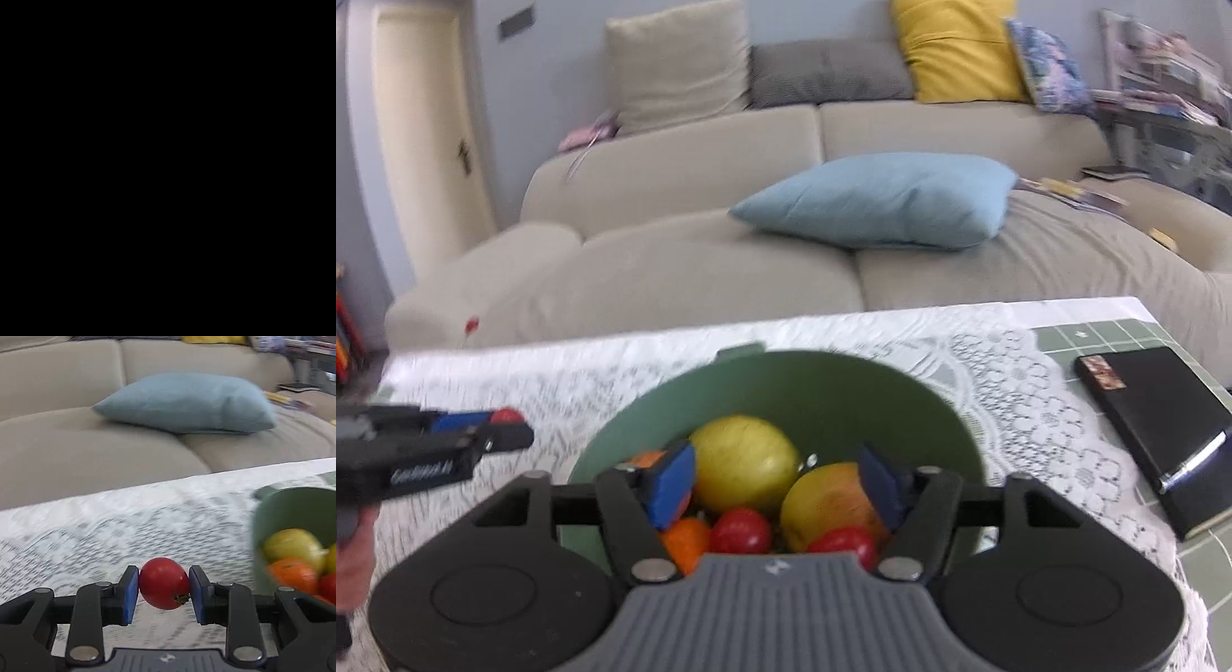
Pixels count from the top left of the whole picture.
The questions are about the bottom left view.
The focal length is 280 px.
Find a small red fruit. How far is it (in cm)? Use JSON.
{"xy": [164, 584], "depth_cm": 14.0}
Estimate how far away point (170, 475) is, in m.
0.501
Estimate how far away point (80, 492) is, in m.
0.431
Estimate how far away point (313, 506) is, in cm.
27.9
